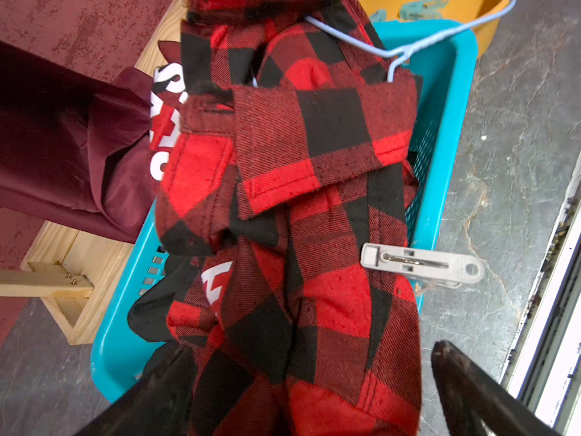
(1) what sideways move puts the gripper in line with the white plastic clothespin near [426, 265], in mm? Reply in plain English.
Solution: To line the gripper up with the white plastic clothespin near [426, 265], it needs to move 56mm to the right.
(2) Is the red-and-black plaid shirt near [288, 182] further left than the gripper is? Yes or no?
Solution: yes
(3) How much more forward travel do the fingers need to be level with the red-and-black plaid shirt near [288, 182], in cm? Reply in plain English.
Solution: Looking down the gripper's axis, the fingertips are behind the red-and-black plaid shirt near [288, 182] by 5.8cm.
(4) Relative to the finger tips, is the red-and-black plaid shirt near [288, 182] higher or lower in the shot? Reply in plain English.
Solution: In the shot, the red-and-black plaid shirt near [288, 182] appears higher than the finger tips.
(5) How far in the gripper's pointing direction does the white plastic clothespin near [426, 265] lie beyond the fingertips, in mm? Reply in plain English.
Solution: The approach depth from the fingertips to the white plastic clothespin near [426, 265] is about 37mm.
